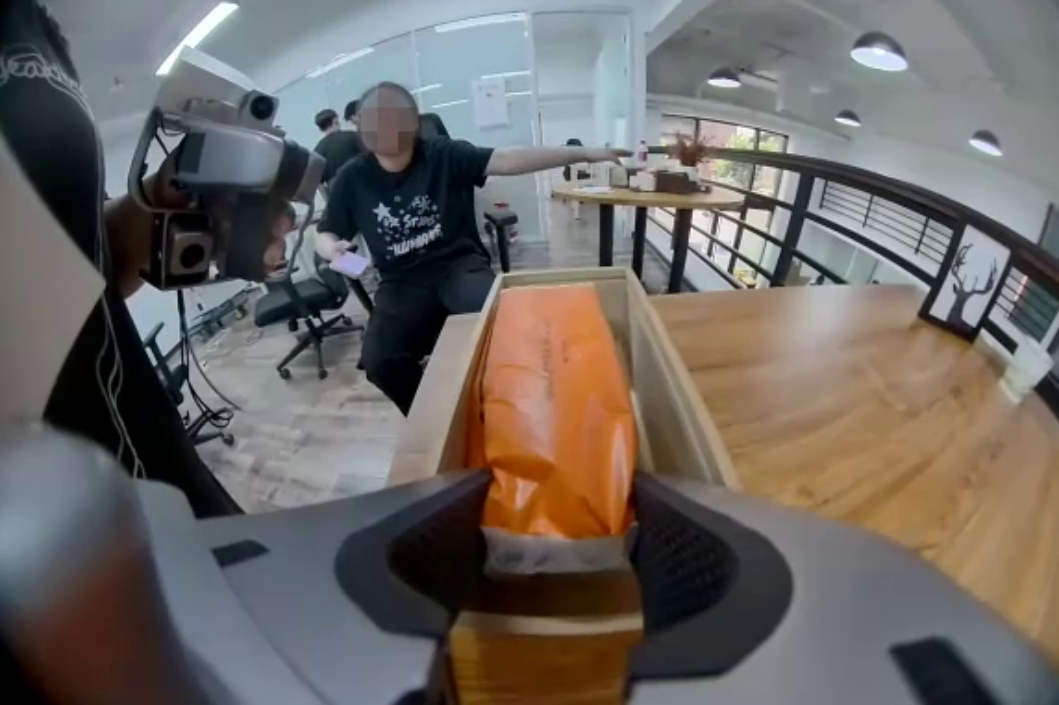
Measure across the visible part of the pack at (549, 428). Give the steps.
Physical size: about 5.8 cm
Endpoints: (482, 432), (635, 425)
Apparent size = sqrt((635 - 482)^2 + (432 - 425)^2) = 153 px
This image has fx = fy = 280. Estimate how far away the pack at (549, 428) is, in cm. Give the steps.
Distance = focal length * physical size / apparent size = 280 * 5.8 / 153 = 10.6 cm
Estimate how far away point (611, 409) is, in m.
0.105
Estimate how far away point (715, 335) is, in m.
0.289
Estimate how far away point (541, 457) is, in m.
0.095
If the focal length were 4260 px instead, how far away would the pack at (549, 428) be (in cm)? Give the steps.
Distance = focal length * physical size / apparent size = 4260 * 5.8 / 153 = 161.5 cm
